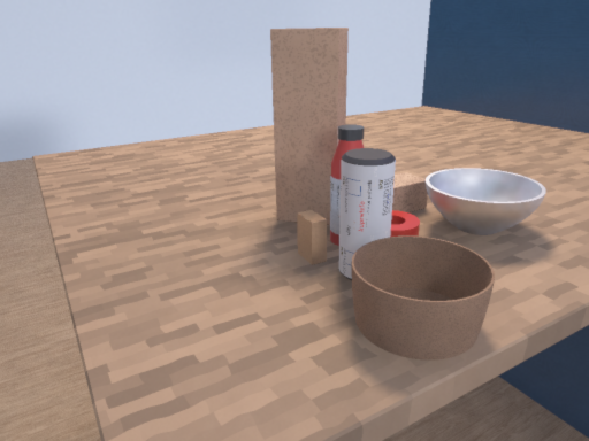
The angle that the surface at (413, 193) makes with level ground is 90°.
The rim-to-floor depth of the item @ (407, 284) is 5.5 cm.
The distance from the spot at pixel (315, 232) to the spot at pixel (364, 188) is 9.2 cm.
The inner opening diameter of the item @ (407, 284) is 11.5 cm.
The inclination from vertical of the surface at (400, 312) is 3°.
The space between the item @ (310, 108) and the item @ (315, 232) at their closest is 8.0 cm.
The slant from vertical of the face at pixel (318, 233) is 0°.
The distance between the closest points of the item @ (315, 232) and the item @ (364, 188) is 2.0 cm.
